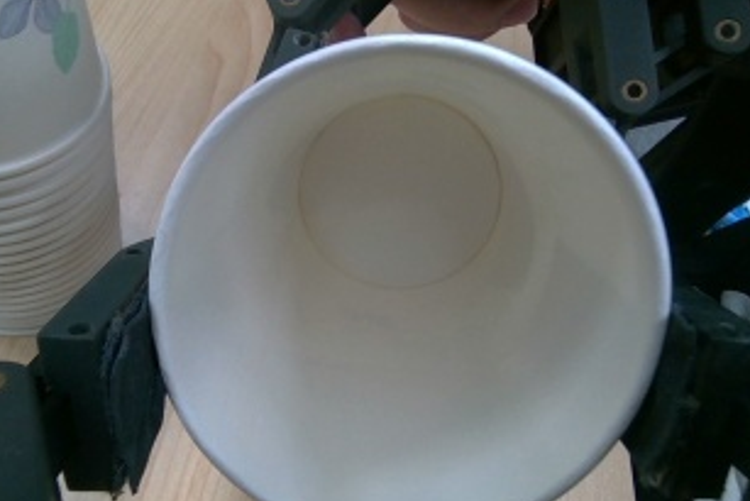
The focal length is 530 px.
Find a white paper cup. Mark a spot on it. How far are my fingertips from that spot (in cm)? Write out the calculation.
Where the fingertips would meet: at (360, 297), depth ≈ 11.4 cm
White paper cup: at (411, 279), depth ≈ 14.6 cm
Forward = object depth − fingertip depth = 14.6 − 11.4 = 3.2 cm
Right of the fingertips ≈ 1.7 cm
Down from the fingertips ≈ -0.3 cm
Straight-line distance = √(forward² + right² + down²) = √(3.2² + 1.7² + (-0.3)²) = 3.6 cm
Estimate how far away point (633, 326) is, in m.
0.077
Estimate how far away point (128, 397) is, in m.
0.076
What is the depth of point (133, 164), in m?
0.254
